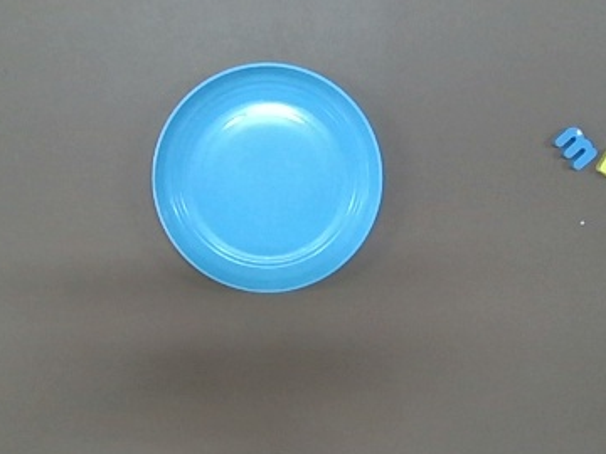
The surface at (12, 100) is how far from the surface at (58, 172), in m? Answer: around 0.073 meters
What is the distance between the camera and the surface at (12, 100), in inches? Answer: around 22.0 inches
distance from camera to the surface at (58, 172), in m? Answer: around 0.573 meters
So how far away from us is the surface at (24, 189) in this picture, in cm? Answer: around 57.3 centimeters
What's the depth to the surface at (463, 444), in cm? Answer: around 64.6 centimeters
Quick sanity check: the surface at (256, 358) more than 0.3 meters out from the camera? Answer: yes
